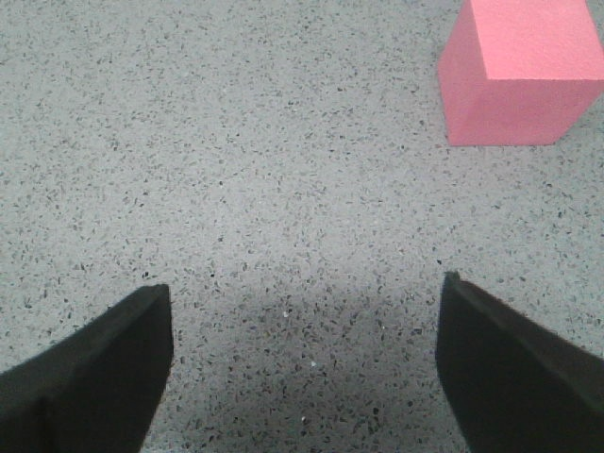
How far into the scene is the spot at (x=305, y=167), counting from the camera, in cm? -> 25.8 centimetres.
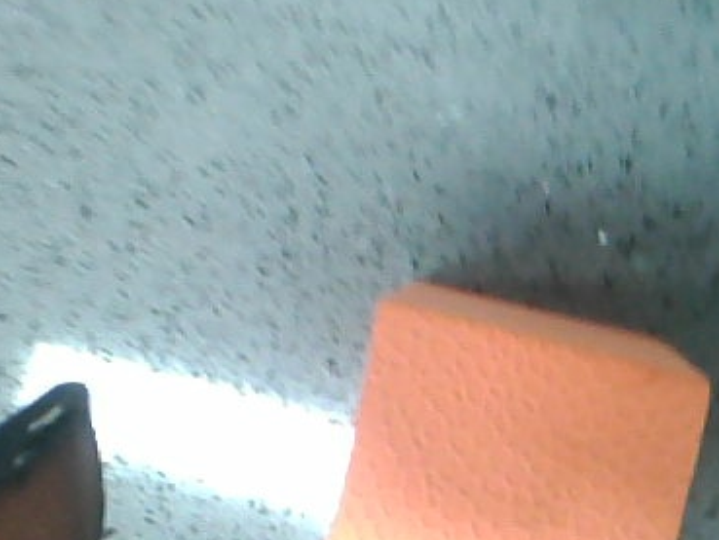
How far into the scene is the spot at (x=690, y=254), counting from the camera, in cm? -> 21.9 centimetres.
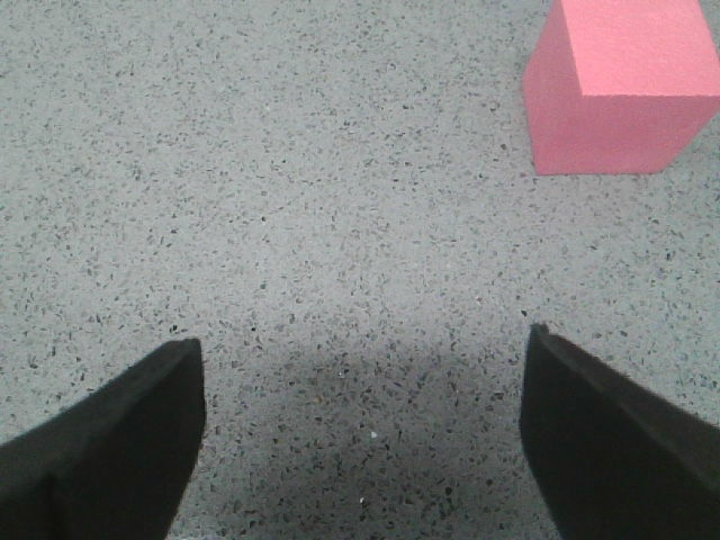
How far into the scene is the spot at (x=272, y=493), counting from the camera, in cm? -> 20.6 centimetres.
